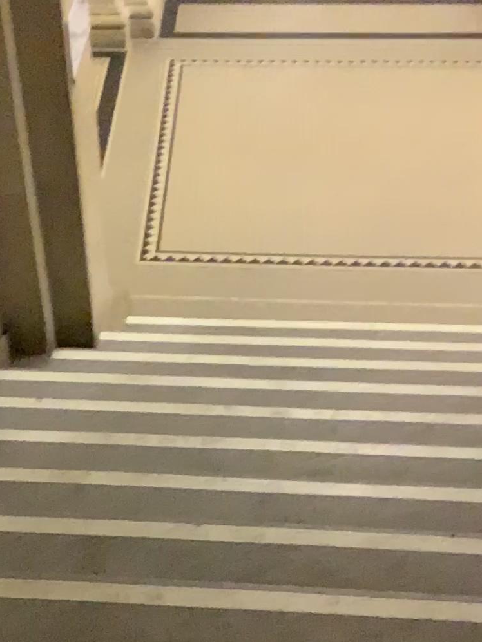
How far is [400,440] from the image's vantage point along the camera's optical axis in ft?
11.3

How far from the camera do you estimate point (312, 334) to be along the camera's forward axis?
4.75 meters

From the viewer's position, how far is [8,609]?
2267mm

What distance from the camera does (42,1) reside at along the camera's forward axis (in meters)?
3.55

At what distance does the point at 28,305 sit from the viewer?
167 inches

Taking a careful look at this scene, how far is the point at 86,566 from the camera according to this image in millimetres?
2491

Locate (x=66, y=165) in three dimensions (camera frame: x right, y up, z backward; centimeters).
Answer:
(-69, 61, -402)

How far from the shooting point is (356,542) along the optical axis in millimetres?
2683

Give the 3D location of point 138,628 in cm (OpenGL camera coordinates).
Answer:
(-22, -68, -221)

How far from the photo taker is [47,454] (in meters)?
3.23

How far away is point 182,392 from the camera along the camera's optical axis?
3.92m

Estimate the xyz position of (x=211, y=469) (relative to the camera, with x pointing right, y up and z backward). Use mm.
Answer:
(-91, -466, -3178)
